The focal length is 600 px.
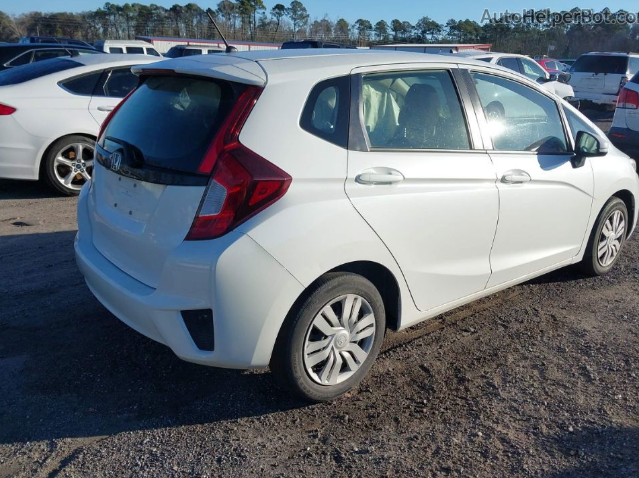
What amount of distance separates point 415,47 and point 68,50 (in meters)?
7.86

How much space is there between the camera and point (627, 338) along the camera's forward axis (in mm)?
4009

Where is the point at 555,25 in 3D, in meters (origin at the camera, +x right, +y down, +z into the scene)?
(19.51, -17.65, 49.01)

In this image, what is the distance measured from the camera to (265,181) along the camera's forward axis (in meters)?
2.77

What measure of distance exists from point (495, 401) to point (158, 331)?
184cm

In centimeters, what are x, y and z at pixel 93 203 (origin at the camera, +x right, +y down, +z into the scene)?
(-131, -21, 351)

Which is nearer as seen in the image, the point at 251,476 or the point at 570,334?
the point at 251,476

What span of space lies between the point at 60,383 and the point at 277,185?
5.68ft

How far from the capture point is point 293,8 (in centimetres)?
5457

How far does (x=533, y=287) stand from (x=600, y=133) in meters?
1.36

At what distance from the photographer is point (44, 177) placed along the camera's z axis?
714cm

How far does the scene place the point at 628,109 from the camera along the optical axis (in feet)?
27.9

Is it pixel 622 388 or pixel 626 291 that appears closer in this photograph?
pixel 622 388

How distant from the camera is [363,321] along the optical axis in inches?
128

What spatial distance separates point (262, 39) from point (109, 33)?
13331 mm

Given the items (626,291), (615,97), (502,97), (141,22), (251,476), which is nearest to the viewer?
(251,476)

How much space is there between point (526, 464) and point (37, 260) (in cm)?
417

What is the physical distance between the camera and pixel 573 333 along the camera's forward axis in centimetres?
407

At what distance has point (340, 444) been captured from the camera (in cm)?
292

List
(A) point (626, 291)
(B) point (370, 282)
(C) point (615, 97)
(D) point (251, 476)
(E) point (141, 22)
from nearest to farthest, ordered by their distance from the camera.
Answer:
(D) point (251, 476)
(B) point (370, 282)
(A) point (626, 291)
(C) point (615, 97)
(E) point (141, 22)

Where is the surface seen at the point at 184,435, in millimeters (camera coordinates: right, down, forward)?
(-665, 969, 2968)

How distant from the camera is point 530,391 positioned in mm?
3370
